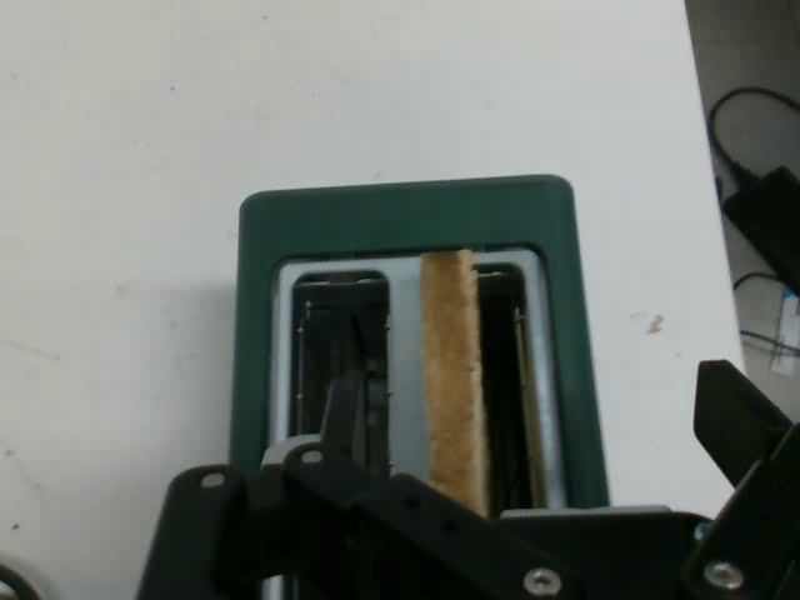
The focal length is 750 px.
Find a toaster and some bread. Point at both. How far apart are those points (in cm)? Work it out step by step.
Toaster: at (406, 206), depth ≈ 28.6 cm
Bread: at (450, 375), depth ≈ 21.0 cm
Gap across the image ≈ 5.8 cm
Depth gap = 28.6 - 21.0 = 7.6 cm
Straight-line distance = sqrt(gap across the image^2 + depth gap^2) = sqrt(5.8^2 + 7.6^2) = 9.6 cm
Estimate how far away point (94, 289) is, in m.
0.460
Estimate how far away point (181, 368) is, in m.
0.439
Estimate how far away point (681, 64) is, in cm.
49.9
